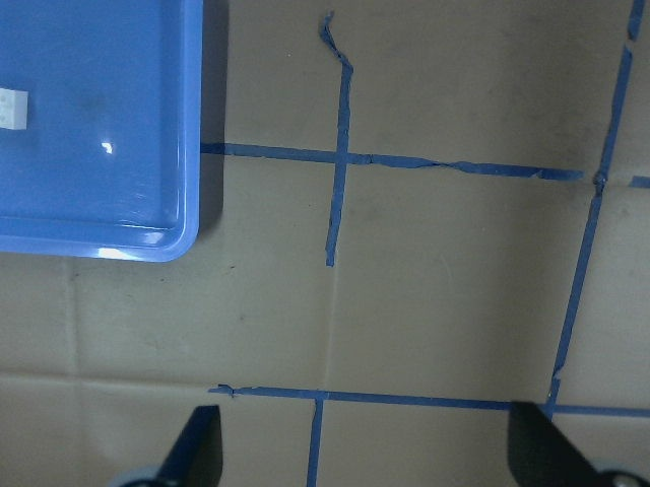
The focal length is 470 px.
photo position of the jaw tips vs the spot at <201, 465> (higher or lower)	higher
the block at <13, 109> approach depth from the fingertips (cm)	25.2
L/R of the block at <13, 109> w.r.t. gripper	left
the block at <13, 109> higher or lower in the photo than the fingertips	higher
